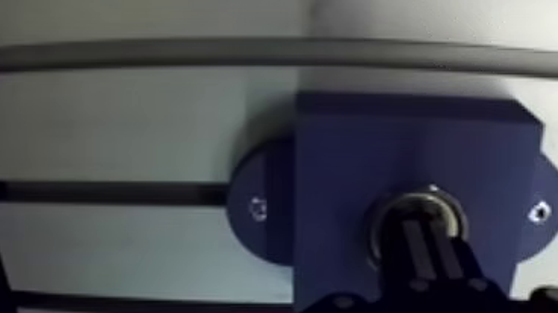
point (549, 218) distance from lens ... 0.188 metres
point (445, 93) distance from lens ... 0.184 metres
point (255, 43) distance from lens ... 0.187 metres
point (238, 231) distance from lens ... 0.195 metres
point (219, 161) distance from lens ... 0.197 metres
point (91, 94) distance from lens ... 0.189 metres
